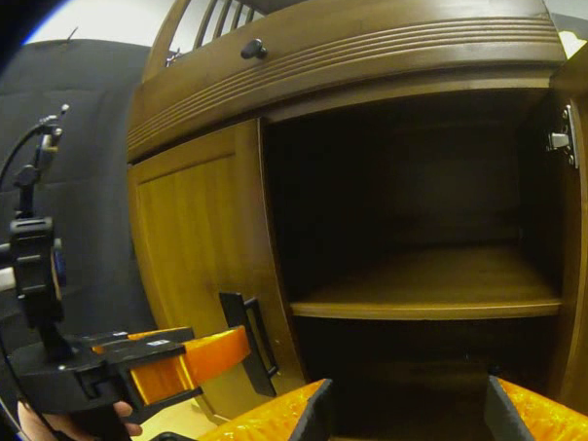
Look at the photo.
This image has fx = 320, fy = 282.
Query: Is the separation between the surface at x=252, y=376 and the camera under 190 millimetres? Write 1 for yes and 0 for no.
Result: 0
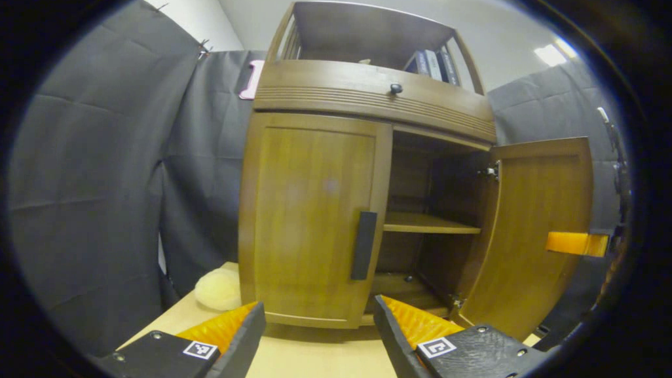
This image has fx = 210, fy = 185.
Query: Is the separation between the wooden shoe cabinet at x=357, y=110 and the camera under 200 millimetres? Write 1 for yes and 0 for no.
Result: 0
